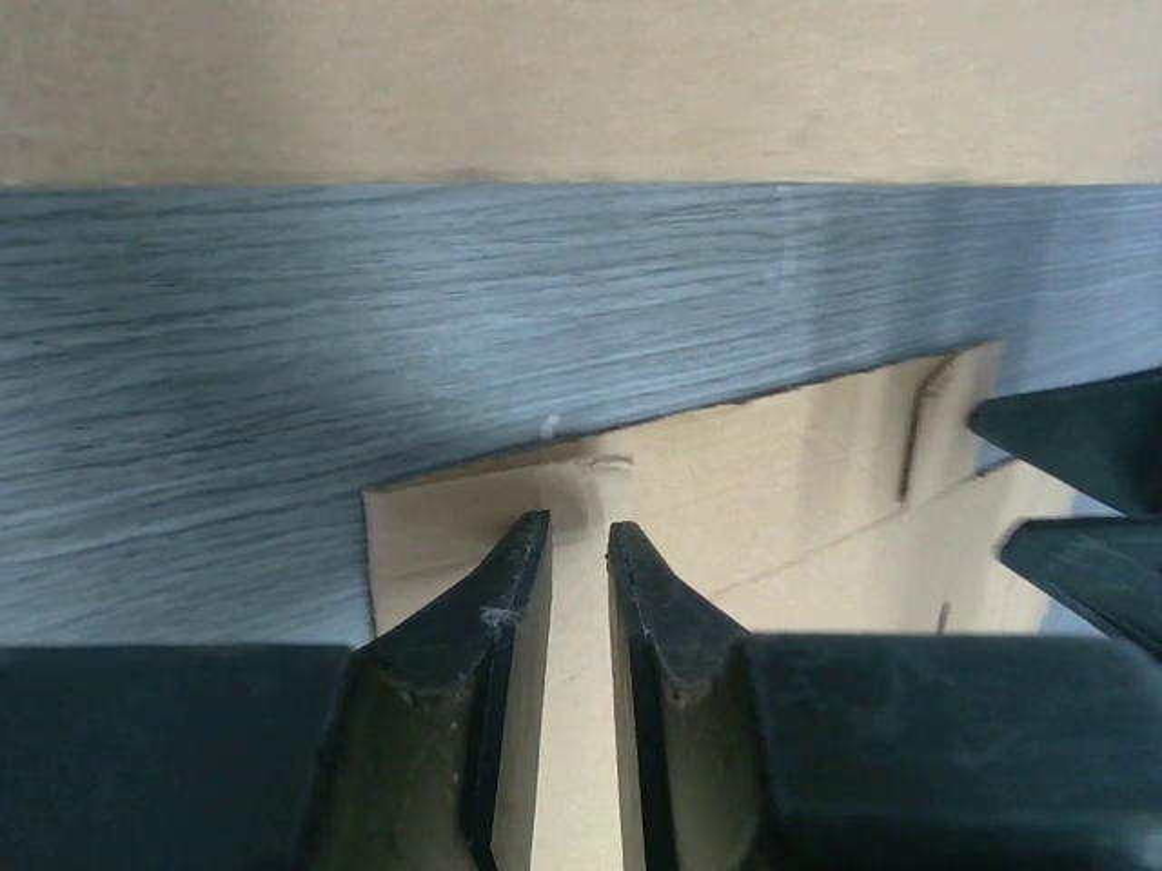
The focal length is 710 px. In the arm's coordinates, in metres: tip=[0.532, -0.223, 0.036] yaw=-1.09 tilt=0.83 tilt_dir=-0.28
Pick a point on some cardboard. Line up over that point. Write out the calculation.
Cardboard: pixel (763, 472)
Going straight down, the gripper lands at: (532, 497)
Offset right in the image ~ 0.080 m
Offset up in the image ~ -0.011 m (measured parallel to the ground, though from here the point appears above the landing spot)
Image right, in the arm's axes = (cos(yaw), sin(yaw)) = (cos(-1.09), sin(-1.09)) = (0.462, -0.887)
Image up, in the arm's axes = (-sin(yaw), cos(yaw)) = (0.887, 0.462)
Move = offset right * image right + offset up * image up = 0.080 * (0.462, -0.887) + (-0.011) * (0.887, 0.462) = (0.027, -0.076) m
New position = tip + move = (0.532, -0.223) + (0.027, -0.076) = (0.559, -0.299) m
Distance to move = sqrt(0.027**2 + (-0.076)**2) = 0.081 m
Lined up before the move (within 0.02 m)? 0.081 >= 0.02, so no
